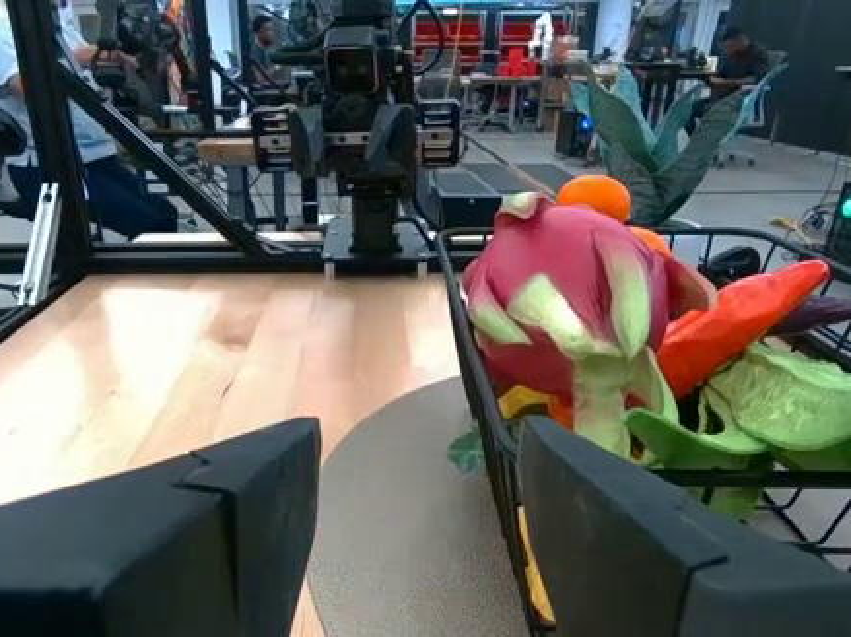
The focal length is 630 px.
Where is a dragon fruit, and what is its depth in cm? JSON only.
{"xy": [576, 298], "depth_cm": 24.2}
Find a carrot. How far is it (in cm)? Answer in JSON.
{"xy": [710, 336], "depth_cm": 28.3}
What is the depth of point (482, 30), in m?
5.034
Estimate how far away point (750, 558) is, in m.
0.064
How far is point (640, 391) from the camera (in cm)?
22.5
